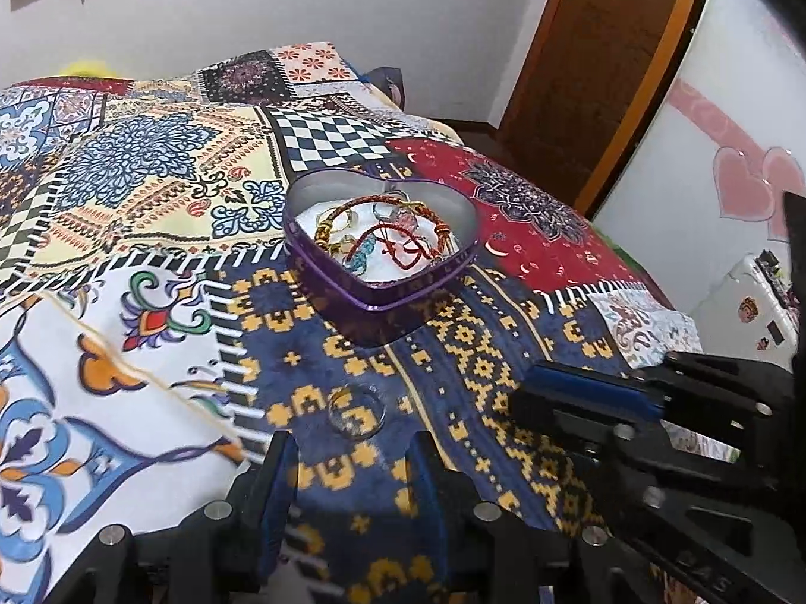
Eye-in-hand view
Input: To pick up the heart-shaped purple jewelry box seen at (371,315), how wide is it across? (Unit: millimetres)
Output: 80
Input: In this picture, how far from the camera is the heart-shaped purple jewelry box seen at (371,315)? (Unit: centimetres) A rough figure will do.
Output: 14
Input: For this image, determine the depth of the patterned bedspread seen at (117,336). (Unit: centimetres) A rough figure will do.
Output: 13
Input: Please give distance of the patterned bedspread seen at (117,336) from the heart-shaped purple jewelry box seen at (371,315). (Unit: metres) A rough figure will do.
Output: 0.11
